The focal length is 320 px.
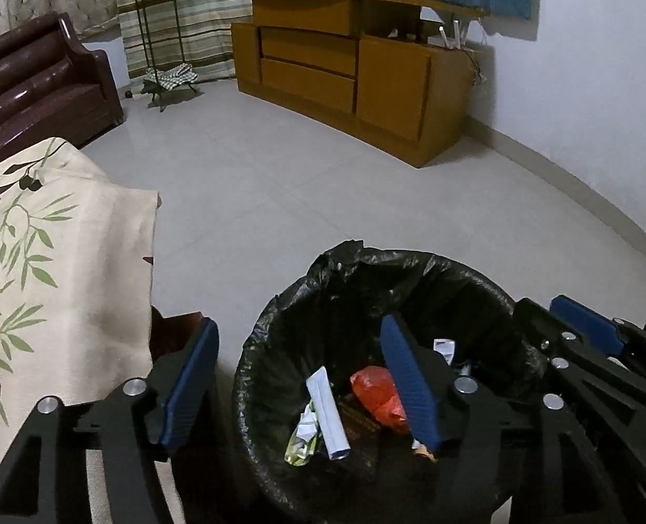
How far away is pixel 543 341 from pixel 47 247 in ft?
0.883

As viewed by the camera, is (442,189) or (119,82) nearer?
(442,189)

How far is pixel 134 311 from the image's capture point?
0.510ft

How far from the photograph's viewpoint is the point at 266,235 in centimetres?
100.3

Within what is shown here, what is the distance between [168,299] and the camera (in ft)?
2.715

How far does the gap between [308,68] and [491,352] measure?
1.482m

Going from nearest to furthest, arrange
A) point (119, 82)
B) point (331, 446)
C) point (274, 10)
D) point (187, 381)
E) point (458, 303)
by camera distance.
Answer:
point (187, 381) → point (331, 446) → point (458, 303) → point (274, 10) → point (119, 82)

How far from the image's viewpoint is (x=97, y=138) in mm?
1537

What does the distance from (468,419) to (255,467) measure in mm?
175

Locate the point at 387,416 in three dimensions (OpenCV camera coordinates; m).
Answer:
(0.063, 0.146, 0.276)

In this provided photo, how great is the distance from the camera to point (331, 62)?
1.215 meters

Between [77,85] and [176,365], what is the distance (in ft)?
7.543

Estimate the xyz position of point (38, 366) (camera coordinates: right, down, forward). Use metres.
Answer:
(-0.126, 0.050, 0.096)

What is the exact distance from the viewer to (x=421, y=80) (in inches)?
38.97

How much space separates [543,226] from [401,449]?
1.178 m

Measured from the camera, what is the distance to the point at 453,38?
3.130ft

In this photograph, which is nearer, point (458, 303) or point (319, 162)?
point (458, 303)

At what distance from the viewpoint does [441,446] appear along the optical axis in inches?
2.50

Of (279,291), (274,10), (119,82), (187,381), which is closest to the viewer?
(187,381)

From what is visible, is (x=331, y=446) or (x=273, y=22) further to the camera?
(x=273, y=22)

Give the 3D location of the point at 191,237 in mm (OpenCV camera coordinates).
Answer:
(-432, -76, 992)

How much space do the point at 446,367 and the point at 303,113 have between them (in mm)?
1695

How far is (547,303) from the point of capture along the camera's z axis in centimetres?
83.0
